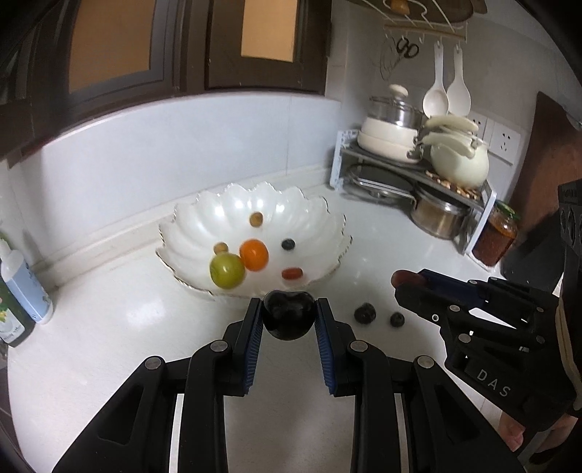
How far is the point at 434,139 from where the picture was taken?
1.173ft

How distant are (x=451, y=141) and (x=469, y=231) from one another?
0.260 m

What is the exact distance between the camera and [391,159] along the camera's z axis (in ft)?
1.477

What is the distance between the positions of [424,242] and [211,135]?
496mm

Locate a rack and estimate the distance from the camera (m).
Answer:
(418,171), 0.428 m

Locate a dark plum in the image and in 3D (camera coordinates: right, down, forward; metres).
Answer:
(288, 315), at (0.000, 0.033, 0.105)

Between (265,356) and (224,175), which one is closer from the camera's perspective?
(265,356)

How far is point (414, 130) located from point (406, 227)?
0.774ft

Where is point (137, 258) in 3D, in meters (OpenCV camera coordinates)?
(-0.274, 0.021, 0.339)

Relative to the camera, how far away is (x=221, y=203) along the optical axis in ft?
1.327

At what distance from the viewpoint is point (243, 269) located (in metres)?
0.291

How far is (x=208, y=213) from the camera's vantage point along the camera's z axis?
15.25 inches

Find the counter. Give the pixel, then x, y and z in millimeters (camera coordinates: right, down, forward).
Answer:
(109,328), at (-251, 114, 224)

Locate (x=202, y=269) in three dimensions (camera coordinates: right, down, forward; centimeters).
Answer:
(-12.9, 3.4, 31.7)

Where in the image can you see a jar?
(497, 236)

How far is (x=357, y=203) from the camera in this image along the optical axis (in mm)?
554

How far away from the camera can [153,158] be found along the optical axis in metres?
0.312

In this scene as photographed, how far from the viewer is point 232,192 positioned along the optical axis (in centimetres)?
41.7

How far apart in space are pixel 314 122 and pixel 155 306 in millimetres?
526

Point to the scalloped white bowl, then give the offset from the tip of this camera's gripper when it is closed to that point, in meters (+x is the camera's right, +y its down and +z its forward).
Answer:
[320, 207], offset (0.057, -0.104, 0.256)

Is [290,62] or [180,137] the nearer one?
[180,137]

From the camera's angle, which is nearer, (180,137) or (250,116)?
(180,137)
